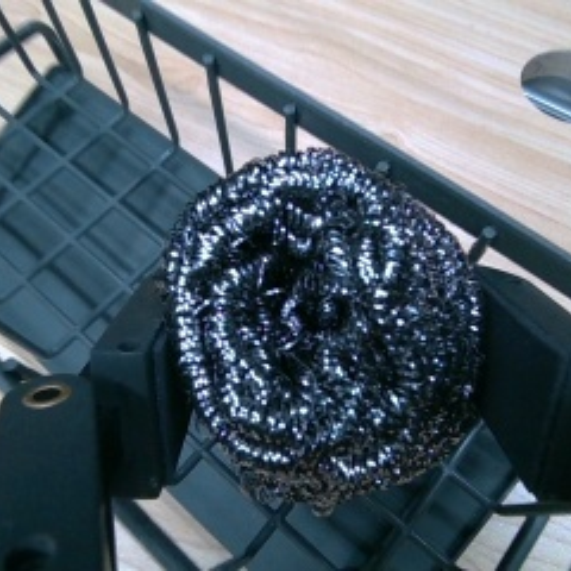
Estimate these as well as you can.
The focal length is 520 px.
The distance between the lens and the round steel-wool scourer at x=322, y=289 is 3.2 inches.
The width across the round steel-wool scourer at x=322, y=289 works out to 1.9 inches.
